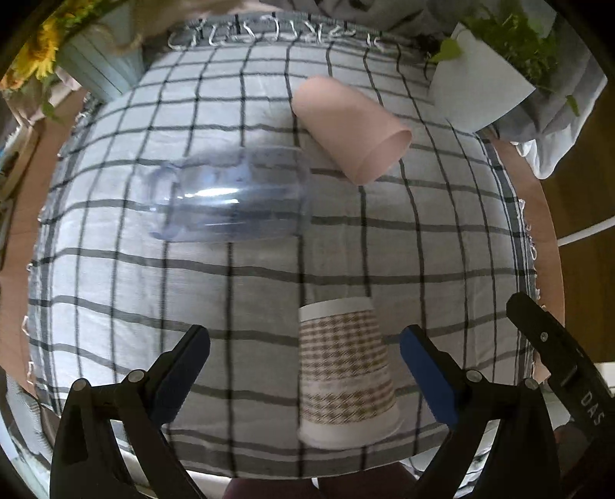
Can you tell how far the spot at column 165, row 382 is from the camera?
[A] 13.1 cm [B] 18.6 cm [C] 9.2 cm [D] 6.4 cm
[D] 6.4 cm
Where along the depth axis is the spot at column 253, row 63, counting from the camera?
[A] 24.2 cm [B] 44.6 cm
[A] 24.2 cm
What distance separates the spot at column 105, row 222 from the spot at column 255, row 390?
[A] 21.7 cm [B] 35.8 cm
[A] 21.7 cm
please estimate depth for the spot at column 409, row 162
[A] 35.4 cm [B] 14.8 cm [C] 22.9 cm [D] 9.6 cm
[C] 22.9 cm
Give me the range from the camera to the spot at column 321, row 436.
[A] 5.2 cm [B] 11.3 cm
[B] 11.3 cm
